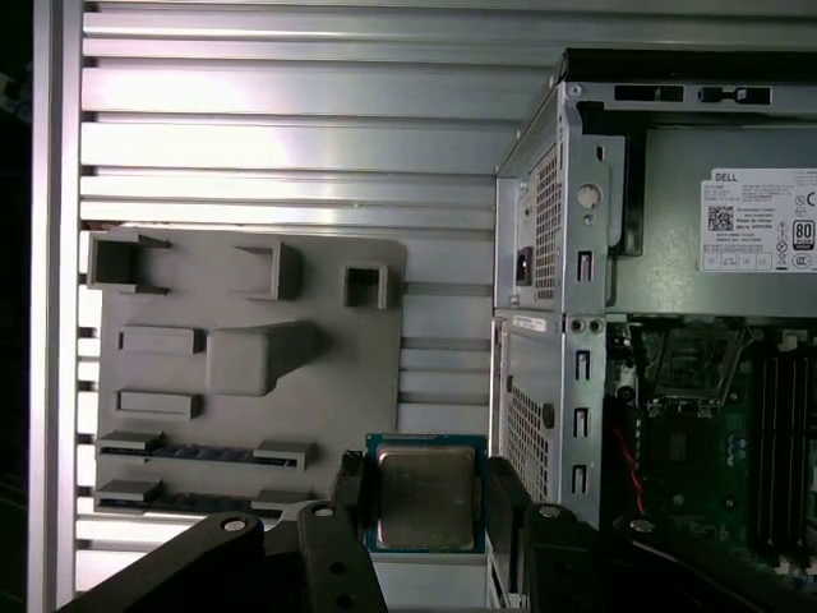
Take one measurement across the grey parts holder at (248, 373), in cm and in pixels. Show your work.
Actual span ~ 21.7 cm
Edges: (101, 369), (397, 377)
Span in the image = sqrt((397 - 101)**2 + (377 - 369)**2) = 296 px
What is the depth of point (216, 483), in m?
0.37
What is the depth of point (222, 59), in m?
0.37
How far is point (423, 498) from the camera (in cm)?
15.5
